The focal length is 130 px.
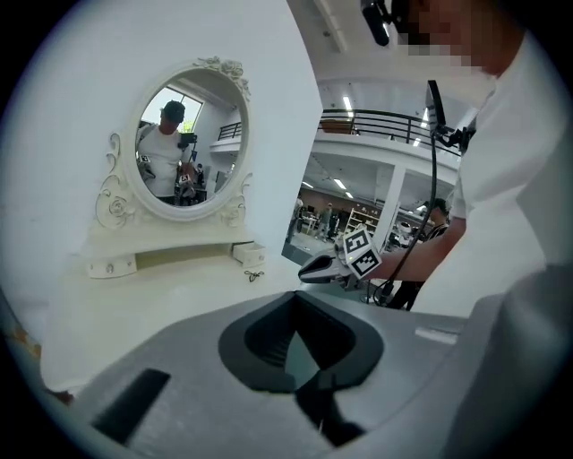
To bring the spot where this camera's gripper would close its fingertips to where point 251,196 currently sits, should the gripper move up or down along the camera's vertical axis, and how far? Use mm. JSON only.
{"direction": "up", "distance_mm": 255}

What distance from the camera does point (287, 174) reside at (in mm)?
1097

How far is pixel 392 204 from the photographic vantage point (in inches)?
100.44

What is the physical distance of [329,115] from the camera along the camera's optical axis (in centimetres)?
345.1

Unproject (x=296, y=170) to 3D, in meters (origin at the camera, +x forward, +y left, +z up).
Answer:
(1.203, -0.070, 0.544)

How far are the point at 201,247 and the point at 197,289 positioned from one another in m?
0.303

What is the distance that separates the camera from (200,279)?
0.434 m

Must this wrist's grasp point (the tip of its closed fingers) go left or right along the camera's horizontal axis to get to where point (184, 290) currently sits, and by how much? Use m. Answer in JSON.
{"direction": "left", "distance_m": 0.349}

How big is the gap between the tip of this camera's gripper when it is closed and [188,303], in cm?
40.6

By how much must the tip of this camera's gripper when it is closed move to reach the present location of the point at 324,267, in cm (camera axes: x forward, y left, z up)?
(21.6, -8.0, -4.4)

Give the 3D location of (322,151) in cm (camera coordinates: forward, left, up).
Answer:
(358.0, -97.8, 225.4)

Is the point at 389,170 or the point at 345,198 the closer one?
the point at 389,170

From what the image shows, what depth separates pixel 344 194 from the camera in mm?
5657

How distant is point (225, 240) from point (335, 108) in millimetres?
4890

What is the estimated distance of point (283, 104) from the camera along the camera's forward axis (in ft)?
2.387

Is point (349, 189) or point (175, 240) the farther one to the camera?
point (349, 189)

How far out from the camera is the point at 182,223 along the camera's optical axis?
1.670 ft

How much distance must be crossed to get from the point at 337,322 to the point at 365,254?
242mm

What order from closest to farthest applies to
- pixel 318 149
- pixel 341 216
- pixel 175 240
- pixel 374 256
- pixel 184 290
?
pixel 374 256 < pixel 184 290 < pixel 175 240 < pixel 318 149 < pixel 341 216

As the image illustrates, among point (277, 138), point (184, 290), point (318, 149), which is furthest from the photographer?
point (318, 149)

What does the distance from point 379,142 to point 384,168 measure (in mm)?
805

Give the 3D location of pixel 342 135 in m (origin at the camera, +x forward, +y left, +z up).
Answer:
(3.128, -1.452, 2.549)

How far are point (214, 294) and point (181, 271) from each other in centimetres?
17.7

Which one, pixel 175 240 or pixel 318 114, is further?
pixel 318 114

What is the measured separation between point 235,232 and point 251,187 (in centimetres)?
28.9

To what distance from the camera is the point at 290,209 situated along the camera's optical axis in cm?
135.5

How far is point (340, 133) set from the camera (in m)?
3.405
